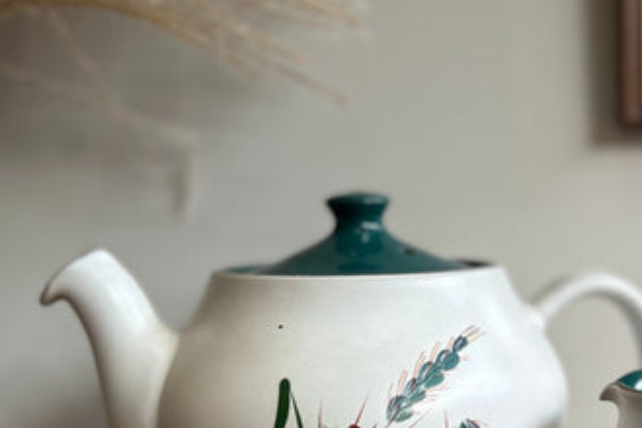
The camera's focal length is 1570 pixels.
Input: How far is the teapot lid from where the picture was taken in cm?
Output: About 59.0 centimeters
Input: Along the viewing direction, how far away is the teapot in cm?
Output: About 55.1 centimeters
